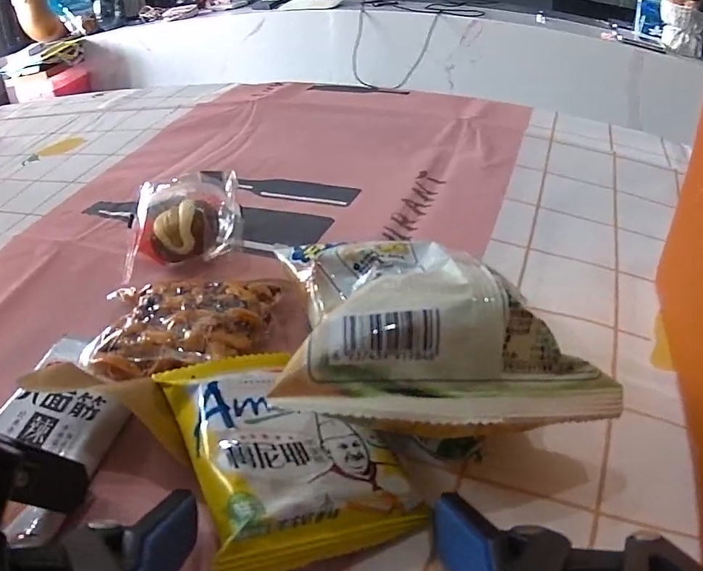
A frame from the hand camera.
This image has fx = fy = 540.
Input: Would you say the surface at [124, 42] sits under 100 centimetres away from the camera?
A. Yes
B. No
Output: B.
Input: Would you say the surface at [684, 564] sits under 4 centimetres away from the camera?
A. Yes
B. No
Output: B.
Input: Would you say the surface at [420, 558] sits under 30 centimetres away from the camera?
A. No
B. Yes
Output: B.
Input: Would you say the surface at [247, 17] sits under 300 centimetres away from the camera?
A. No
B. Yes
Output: B.
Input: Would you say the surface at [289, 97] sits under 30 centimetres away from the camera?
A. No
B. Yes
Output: A.
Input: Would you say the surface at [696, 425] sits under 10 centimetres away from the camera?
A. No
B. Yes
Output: A.
